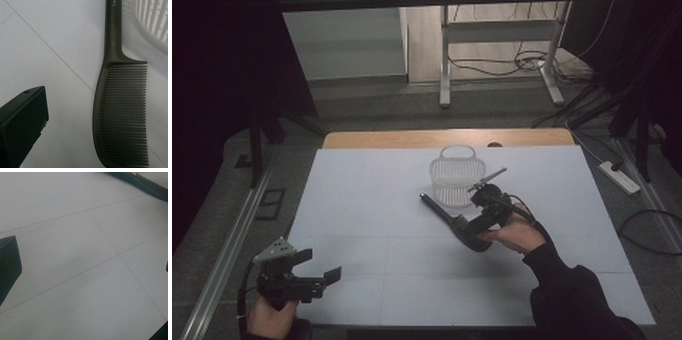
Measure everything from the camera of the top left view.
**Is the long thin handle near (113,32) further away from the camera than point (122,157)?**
Yep.

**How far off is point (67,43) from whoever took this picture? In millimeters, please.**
Depth: 187 mm.

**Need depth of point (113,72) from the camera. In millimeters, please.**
It's about 153 mm away.

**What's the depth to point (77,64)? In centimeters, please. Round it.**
I'd estimate 18 cm.

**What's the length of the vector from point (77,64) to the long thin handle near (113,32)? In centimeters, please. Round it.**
About 5 cm.

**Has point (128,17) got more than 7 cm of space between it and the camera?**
Yep.

